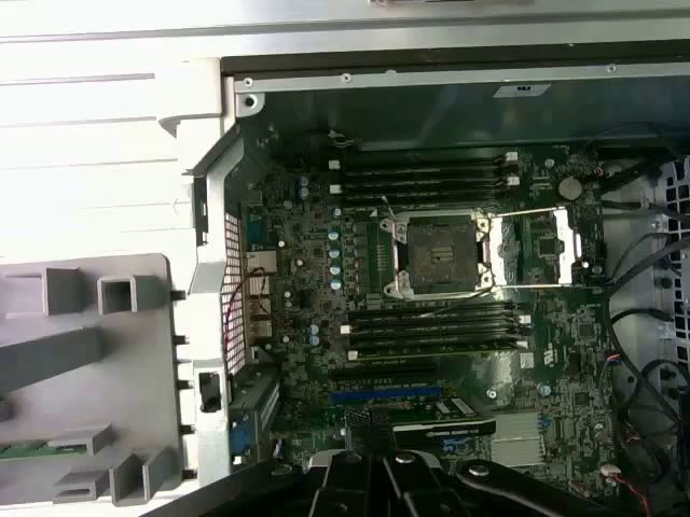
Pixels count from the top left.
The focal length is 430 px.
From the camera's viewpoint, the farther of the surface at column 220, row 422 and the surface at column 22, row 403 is the surface at column 22, row 403.
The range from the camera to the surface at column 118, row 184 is 381 millimeters.
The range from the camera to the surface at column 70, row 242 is 379 millimeters.
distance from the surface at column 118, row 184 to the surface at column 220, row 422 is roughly 268 millimeters
